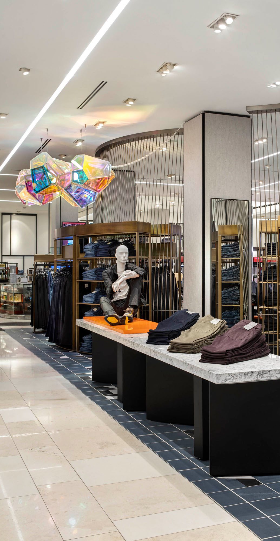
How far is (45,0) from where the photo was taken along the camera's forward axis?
418 centimetres

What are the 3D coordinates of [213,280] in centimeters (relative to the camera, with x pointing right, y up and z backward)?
(108, -15, -691)

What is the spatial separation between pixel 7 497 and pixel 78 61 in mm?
4638

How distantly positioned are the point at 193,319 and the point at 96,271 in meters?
3.75

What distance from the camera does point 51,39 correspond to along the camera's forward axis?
493 centimetres

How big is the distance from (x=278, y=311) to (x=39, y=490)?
542 centimetres

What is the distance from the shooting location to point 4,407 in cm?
474

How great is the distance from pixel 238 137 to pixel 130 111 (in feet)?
5.61

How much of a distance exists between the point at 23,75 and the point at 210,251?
11.4 ft

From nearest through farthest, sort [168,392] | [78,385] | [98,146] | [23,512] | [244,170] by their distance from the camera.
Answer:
[23,512]
[168,392]
[78,385]
[244,170]
[98,146]

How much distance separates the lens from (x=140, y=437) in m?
3.88

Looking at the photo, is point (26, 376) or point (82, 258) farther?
point (82, 258)

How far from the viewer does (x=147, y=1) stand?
13.7 ft

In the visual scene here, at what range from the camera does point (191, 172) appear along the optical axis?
23.9 ft

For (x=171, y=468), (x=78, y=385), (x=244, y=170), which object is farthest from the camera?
(x=244, y=170)

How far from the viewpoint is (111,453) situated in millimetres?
3533

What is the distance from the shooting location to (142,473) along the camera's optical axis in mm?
3182

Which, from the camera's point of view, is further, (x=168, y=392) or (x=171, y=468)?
(x=168, y=392)

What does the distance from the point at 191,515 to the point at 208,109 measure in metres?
5.83

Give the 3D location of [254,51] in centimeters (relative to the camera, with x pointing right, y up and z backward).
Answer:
(125, 238, -510)

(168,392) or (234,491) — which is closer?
(234,491)

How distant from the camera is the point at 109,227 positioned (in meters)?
7.36

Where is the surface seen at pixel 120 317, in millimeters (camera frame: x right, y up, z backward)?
(-218, -520, -5156)
